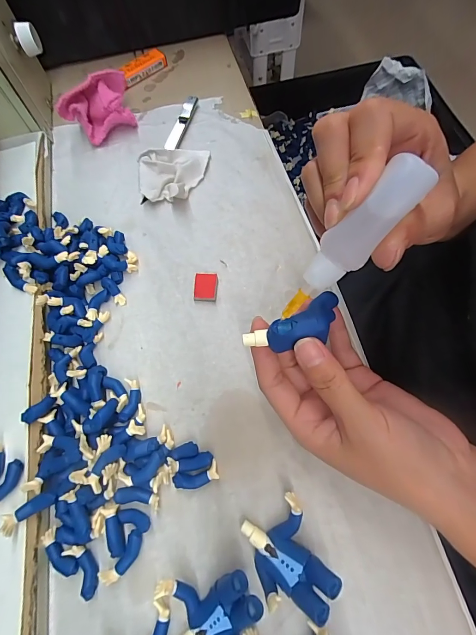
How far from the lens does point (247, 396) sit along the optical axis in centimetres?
23.8

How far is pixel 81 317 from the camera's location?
0.837ft

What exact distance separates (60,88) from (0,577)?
465mm

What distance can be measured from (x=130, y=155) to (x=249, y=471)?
0.313 m

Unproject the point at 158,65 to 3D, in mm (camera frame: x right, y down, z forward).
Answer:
(-92, -293, 375)

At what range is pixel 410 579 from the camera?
195 millimetres

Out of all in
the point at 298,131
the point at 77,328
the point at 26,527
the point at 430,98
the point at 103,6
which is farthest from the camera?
the point at 298,131

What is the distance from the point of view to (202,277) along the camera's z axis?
269 millimetres

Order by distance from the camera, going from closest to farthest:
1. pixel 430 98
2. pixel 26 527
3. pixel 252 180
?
pixel 26 527, pixel 252 180, pixel 430 98

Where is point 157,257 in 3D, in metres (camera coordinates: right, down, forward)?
(-0.069, -0.052, 0.283)

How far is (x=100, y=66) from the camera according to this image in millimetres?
395

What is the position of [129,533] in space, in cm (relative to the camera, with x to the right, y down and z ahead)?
(-6.5, 13.0, 20.4)

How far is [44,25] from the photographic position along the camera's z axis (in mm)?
342

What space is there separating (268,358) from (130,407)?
105 mm

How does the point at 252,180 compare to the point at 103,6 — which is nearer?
the point at 252,180

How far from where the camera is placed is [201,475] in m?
0.216

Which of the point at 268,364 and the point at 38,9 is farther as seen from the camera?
the point at 38,9

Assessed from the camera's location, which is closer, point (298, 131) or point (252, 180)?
point (252, 180)

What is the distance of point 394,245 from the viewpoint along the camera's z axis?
0.462 ft

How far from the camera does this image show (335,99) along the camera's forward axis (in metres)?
0.629

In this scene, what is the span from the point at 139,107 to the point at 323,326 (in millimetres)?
334

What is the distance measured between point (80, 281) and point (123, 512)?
16.8cm

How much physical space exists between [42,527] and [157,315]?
0.496 ft
